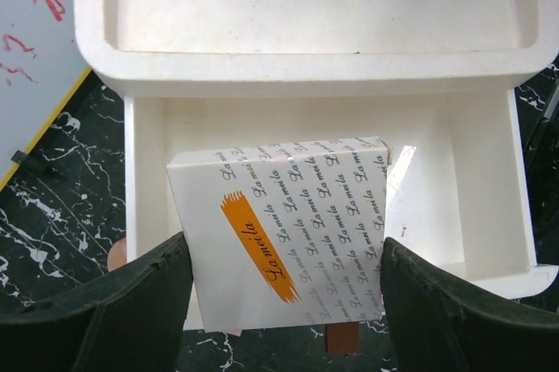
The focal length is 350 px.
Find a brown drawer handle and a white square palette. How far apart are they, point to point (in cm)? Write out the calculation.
Brown drawer handle: at (342, 335), depth: about 21.4 cm
White square palette: at (296, 227), depth: about 12.9 cm
Offset in the image plane: about 7.9 cm
Depth offset = 21.4 - 12.9 = 8.5 cm
Distance = sqrt(offset in the image plane^2 + depth offset^2) = sqrt(7.9^2 + 8.5^2) = 11.6 cm
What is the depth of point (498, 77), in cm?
20.0
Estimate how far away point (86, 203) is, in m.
0.40
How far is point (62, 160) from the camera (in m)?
0.41
